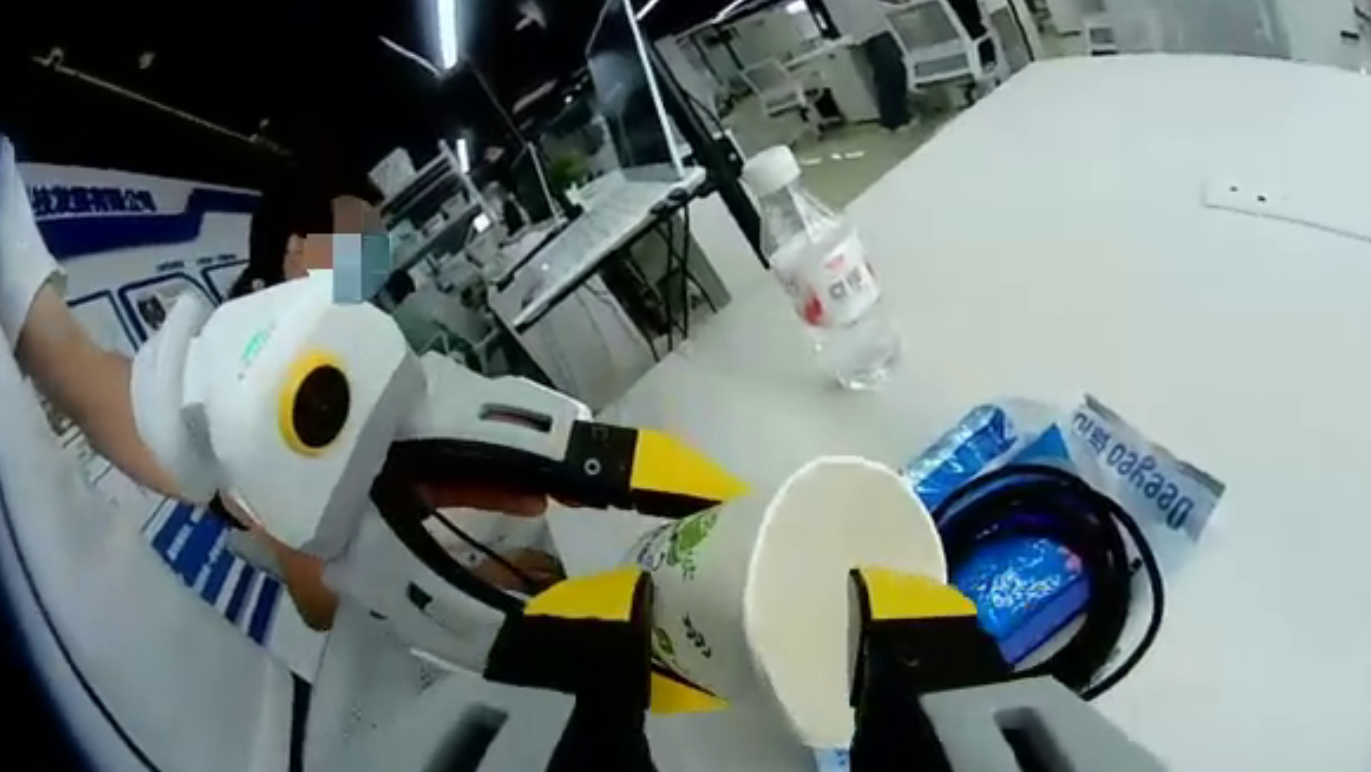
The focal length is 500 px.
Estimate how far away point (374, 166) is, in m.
3.305
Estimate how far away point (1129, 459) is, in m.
0.178
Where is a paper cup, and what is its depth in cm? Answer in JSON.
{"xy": [751, 574], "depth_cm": 8.8}
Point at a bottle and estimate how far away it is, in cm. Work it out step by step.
Pixel: (815, 251)
Edges: (781, 287), (861, 247)
Apparent size = √((861 − 781)² + (287 − 247)²) = 89 px
True size ≈ 5.7 cm
Depth = focal length × true size ÷ apparent size = 500 × 5.7 ÷ 89 = 32.0 cm
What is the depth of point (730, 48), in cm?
452.4
